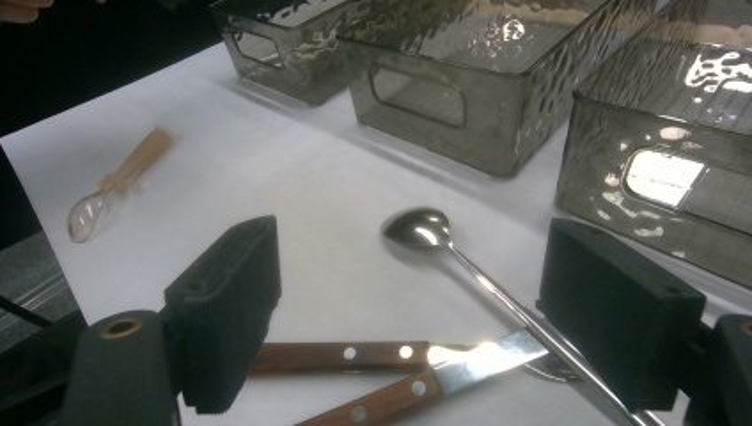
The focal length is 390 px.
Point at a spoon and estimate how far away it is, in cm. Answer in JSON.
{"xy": [84, 213], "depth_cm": 31.1}
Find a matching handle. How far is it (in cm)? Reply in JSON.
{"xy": [282, 359], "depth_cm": 18.5}
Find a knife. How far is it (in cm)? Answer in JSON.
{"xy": [458, 368], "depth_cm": 17.1}
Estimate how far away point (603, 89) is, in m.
0.216
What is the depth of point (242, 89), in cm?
42.5
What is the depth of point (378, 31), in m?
0.320
